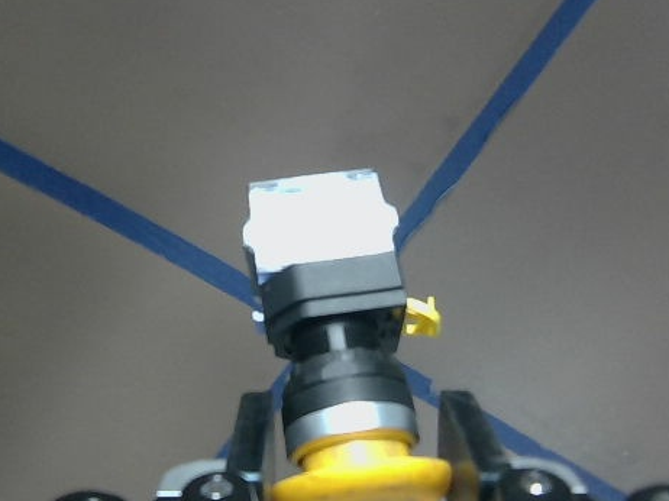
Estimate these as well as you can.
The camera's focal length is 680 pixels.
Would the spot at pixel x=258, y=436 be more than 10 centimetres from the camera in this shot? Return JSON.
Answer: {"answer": true}
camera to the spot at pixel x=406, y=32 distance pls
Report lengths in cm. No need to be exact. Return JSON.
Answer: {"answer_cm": 24}
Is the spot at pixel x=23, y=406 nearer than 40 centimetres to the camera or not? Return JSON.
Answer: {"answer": true}
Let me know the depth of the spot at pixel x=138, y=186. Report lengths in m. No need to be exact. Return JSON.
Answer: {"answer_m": 0.23}
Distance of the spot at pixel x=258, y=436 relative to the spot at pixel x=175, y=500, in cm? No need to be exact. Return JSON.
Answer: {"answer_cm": 3}
